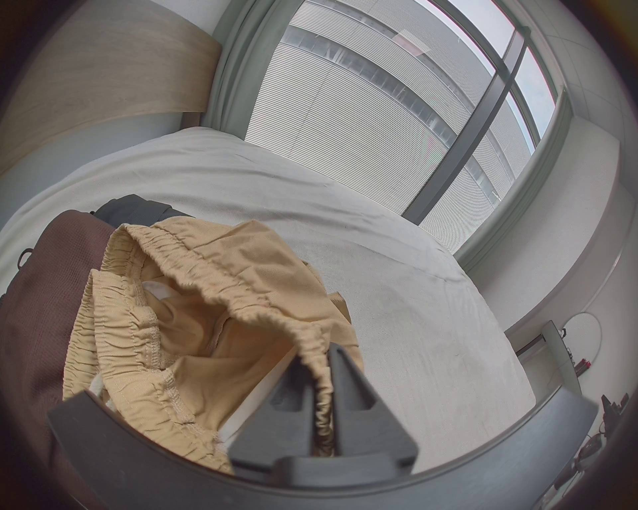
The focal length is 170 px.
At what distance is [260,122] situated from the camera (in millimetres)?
840

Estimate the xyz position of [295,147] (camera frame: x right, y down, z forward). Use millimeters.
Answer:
(-146, -677, 972)

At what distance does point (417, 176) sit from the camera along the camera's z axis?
116.0 centimetres

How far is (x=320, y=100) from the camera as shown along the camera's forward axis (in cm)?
80.1

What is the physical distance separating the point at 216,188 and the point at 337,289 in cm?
34.0

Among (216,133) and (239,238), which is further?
(216,133)

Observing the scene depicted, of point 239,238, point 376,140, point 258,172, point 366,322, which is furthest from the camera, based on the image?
point 376,140

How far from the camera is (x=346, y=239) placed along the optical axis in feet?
1.488

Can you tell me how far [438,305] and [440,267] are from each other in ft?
1.303

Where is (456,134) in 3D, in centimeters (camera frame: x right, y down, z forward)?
(105.3, -92.7, 92.7)

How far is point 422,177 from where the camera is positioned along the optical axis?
1.167m

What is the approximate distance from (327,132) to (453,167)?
952mm

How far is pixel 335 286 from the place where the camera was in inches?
11.96

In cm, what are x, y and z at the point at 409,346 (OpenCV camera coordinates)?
(17.0, 17.1, 27.9)

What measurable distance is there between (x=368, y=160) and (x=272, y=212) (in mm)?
995

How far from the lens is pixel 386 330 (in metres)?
0.283

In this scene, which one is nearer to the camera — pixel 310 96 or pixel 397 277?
pixel 397 277

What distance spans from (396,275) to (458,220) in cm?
141.6

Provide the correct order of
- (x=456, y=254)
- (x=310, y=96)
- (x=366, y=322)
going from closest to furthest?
1. (x=366, y=322)
2. (x=310, y=96)
3. (x=456, y=254)

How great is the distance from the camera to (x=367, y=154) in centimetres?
104.2

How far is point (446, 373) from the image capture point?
262 mm

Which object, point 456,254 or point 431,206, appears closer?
point 431,206

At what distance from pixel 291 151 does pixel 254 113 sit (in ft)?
1.083
